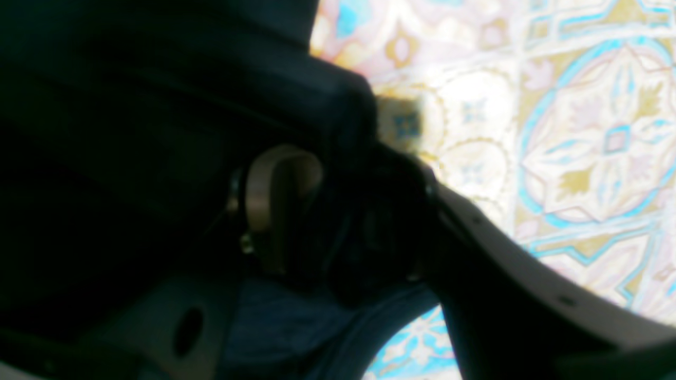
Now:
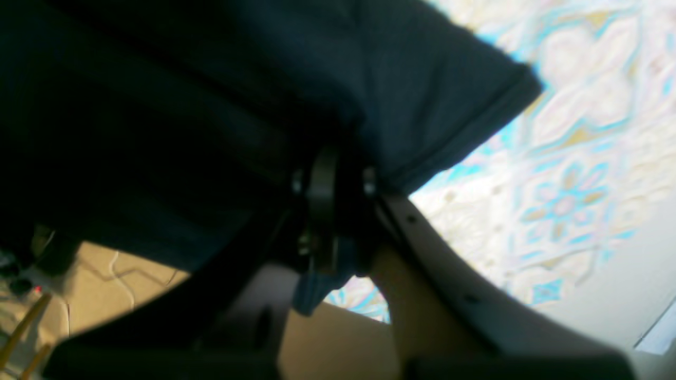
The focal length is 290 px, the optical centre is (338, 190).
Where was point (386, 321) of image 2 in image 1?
out of view
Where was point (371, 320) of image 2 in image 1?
out of view
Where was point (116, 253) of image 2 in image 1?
out of view
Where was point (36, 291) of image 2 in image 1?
out of view
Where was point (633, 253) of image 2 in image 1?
out of view
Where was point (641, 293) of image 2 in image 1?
out of view
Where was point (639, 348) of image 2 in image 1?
out of view
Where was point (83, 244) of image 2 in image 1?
out of view
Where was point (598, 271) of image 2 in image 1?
out of view
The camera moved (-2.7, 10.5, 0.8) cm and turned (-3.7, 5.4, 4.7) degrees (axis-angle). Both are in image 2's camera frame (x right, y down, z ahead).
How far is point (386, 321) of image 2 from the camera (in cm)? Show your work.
Match in image 1: out of view, so can't triangulate
Depth by eye ≈ 24.2 cm
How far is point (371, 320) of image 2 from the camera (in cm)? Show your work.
Match in image 1: out of view, so can't triangulate
Depth by eye ≈ 23.8 cm
